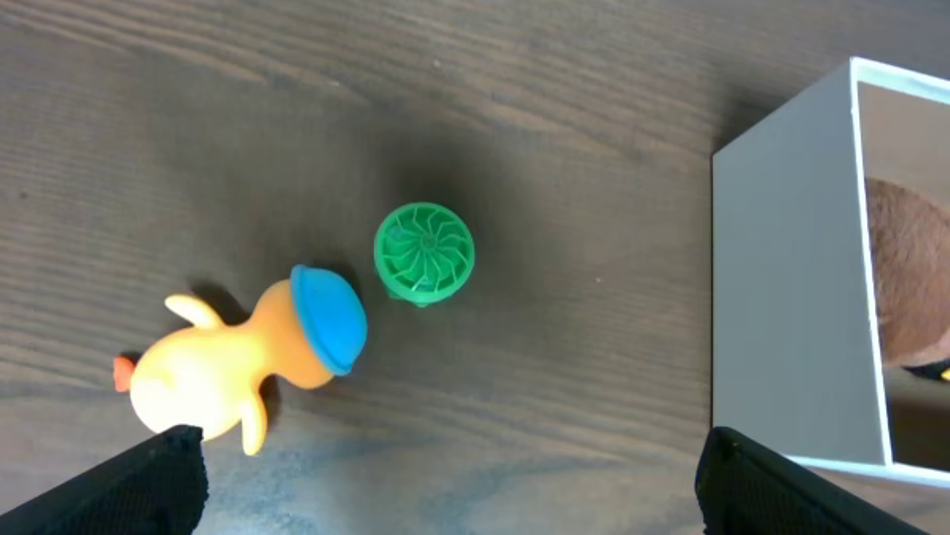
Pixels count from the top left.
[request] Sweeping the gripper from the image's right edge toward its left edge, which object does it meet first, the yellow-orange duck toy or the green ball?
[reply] The green ball.
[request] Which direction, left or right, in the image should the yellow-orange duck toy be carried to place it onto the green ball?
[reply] Right.
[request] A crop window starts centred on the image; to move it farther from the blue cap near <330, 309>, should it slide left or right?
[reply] Right.
